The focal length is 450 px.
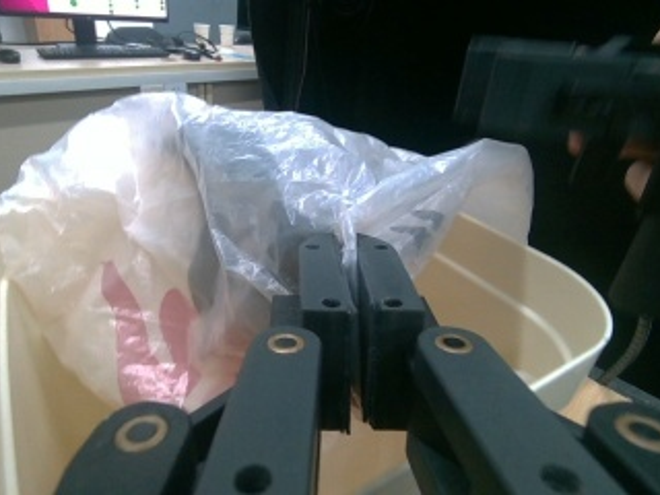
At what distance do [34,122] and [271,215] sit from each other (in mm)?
1461

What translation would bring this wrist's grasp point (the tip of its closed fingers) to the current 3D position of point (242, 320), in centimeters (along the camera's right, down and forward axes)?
(-3.0, 1.6, 3.0)

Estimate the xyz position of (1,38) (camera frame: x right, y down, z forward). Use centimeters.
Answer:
(-120.0, -76.4, 153.7)

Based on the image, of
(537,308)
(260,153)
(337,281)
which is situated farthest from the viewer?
(537,308)

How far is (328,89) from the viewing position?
153.5 centimetres

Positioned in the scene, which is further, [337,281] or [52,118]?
[52,118]

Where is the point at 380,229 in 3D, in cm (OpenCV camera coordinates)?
(1.6, -0.6, 14.8)

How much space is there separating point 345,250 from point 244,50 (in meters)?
2.010

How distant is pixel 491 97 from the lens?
0.438ft

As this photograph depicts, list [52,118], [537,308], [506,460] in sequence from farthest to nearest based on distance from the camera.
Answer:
[52,118] > [537,308] > [506,460]

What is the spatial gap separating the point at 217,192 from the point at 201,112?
1.84 inches

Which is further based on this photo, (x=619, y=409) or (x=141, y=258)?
(x=141, y=258)

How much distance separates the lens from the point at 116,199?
0.167 meters

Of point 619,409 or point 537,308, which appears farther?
point 537,308

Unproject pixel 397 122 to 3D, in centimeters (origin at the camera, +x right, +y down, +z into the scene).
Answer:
(21.4, -40.6, 147.6)

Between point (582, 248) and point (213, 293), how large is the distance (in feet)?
3.920

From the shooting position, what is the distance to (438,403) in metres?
0.069

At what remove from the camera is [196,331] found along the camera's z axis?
0.543ft

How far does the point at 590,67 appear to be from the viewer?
0.422 ft

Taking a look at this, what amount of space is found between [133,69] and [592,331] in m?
1.595

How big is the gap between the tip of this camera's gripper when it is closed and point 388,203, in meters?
0.047

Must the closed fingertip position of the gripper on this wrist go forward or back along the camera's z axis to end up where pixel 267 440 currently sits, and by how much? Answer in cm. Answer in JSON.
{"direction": "back", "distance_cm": 5.9}

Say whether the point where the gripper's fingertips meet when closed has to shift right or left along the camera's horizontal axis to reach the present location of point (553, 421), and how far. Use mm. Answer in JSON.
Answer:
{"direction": "right", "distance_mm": 28}

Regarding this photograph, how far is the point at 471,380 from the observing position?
0.067 metres

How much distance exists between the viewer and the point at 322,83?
152.1 cm

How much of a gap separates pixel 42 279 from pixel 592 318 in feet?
0.666

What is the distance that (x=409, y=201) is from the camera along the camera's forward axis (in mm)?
158
